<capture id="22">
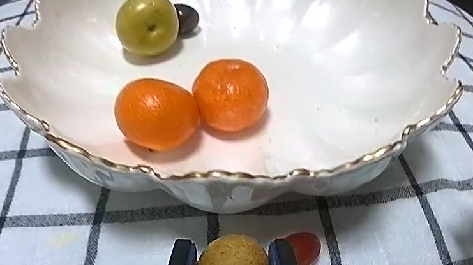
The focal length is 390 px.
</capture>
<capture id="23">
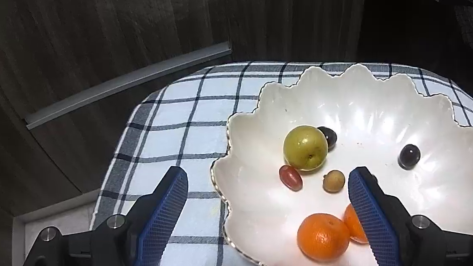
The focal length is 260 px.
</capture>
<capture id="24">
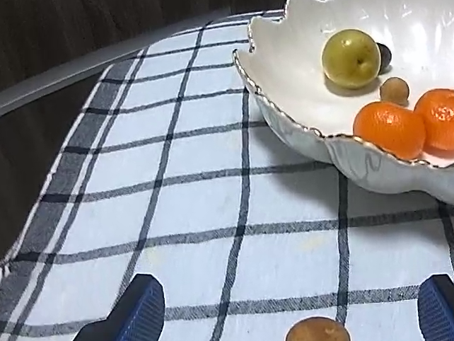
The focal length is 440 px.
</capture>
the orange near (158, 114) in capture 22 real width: 4.7 cm
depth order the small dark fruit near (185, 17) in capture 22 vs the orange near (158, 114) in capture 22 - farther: The small dark fruit
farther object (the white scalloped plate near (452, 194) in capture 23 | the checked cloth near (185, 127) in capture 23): The checked cloth
